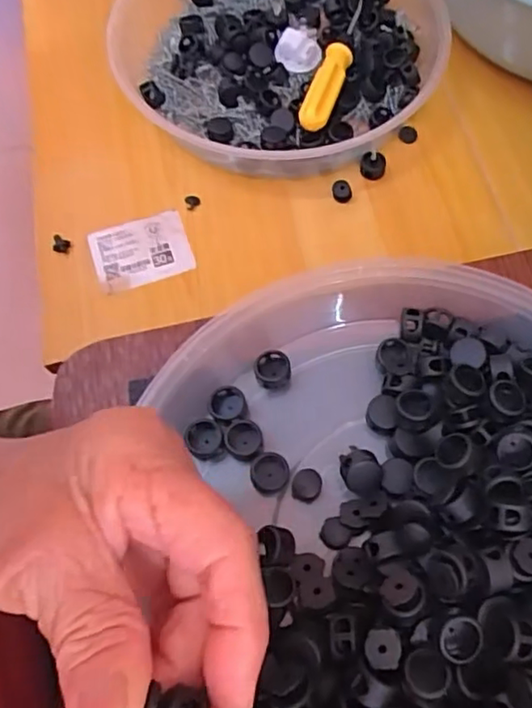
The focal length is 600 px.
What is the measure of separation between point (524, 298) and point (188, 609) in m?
0.192

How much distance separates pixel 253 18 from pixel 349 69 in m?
0.088

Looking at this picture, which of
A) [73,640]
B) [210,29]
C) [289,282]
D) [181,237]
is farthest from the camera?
[210,29]

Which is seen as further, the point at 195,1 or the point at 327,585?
the point at 195,1

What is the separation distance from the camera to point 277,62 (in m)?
0.435

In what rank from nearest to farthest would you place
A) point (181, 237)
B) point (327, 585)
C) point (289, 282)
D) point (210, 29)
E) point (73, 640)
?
point (73, 640) → point (327, 585) → point (289, 282) → point (181, 237) → point (210, 29)

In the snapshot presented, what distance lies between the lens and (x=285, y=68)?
0.433 meters

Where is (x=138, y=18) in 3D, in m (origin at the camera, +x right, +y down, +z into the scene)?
(-0.100, -0.275, 0.515)

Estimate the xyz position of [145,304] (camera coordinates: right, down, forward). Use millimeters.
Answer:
(-72, -31, 389)

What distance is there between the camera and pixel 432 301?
290 millimetres

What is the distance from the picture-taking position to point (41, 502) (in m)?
0.168

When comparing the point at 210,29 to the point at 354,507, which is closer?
the point at 354,507

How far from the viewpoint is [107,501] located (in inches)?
6.58

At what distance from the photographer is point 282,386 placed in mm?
290

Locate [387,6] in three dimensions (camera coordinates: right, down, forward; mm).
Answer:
(95, -266, 454)

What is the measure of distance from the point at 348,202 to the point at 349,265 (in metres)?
0.139

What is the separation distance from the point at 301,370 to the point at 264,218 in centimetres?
15.0

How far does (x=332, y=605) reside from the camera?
9.15 inches

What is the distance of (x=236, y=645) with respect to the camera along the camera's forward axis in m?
0.160

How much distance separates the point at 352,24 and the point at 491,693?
0.450 meters

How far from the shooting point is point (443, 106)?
0.414m

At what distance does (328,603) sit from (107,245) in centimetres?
26.5

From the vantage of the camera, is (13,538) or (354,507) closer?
(13,538)
